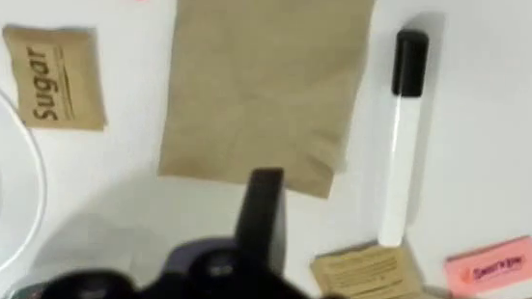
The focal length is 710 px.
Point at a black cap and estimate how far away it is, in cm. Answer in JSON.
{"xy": [409, 39], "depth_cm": 38.5}
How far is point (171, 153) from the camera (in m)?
0.41
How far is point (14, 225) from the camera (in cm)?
43.4
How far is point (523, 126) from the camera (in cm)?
43.4
